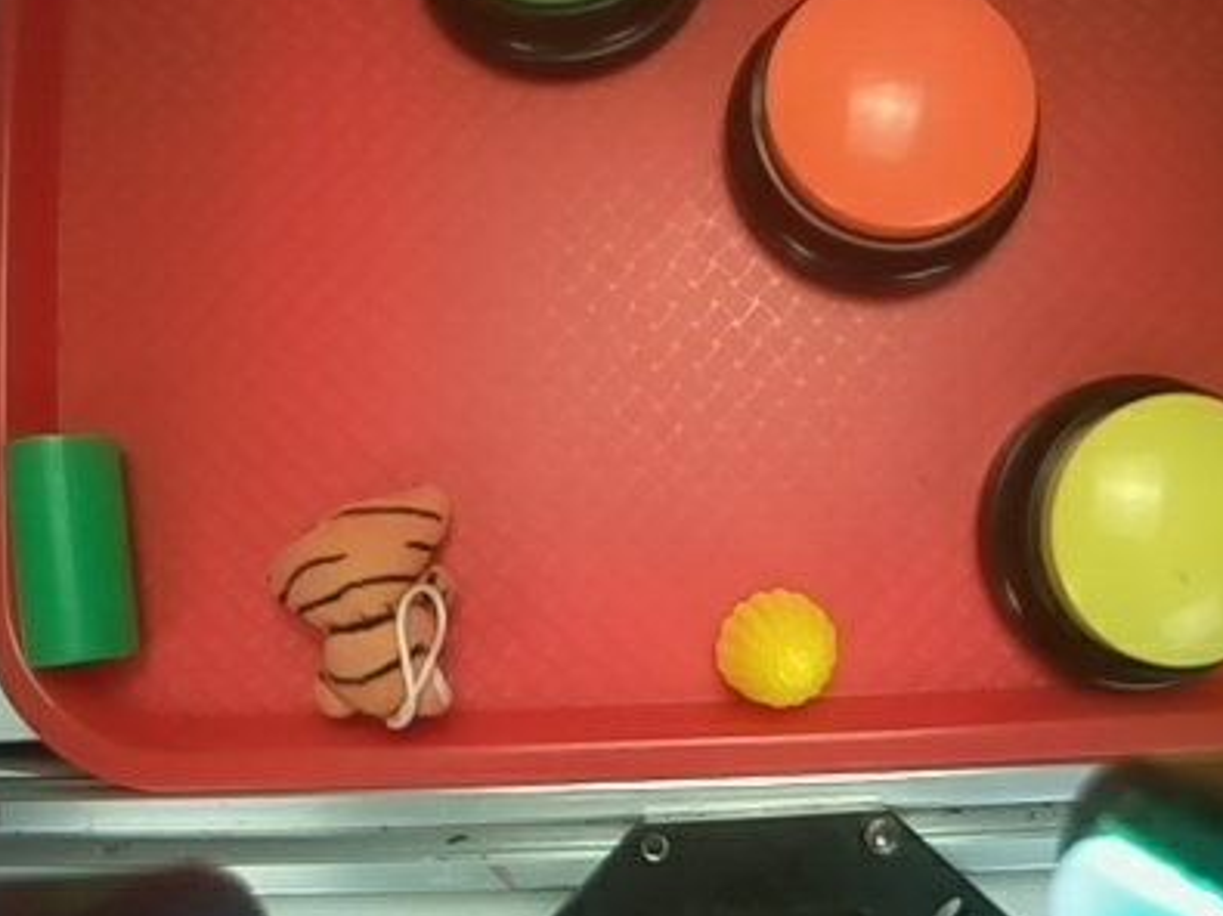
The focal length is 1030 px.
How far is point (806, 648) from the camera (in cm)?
27.5
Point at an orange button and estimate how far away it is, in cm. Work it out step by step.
Position in the image: (899, 106)
Edges: (763, 103), (1035, 103)
Span in the image = 1035 − 763 = 272 px
True span ≈ 7.3 cm
Depth = focal length × true span / span in the image = 1030 × 7.3 / 272 = 27.6 cm
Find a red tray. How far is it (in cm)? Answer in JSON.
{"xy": [208, 174], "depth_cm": 29.6}
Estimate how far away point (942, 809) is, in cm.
29.2
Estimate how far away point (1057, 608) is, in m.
0.269
